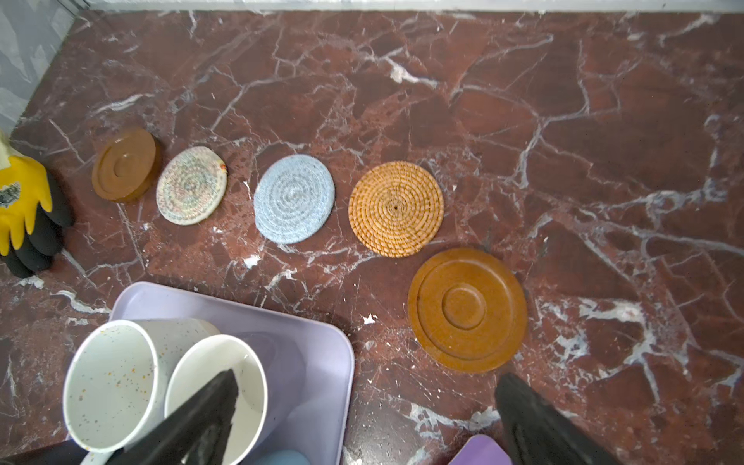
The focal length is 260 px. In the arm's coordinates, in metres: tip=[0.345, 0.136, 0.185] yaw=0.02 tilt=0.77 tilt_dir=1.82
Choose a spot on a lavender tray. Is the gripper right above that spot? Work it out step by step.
Lavender tray: pixel (314, 342)
Where the gripper would land: (397, 338)
Gap right in the image ≈ -0.087 m
Gap up in the image ≈ -0.004 m
Image right, in the arm's axes = (cos(yaw), sin(yaw)) = (cos(0.02), sin(0.02)) = (1.000, 0.020)
Image up, in the arm's axes = (-sin(yaw), cos(yaw)) = (-0.020, 1.000)
Move = gap right × image right + gap up × image up = -0.087 × (1.000, 0.020) + (-0.004) × (-0.020, 1.000) = (-0.087, -0.006) m
Target = tip + move = (0.345, 0.136) + (-0.087, -0.006) = (0.258, 0.130) m
Distance to move = √((-0.087)² + (-0.006)²) = 0.087 m
Lined up (within 0.02 m)? 0.087 ≥ 0.02, so no
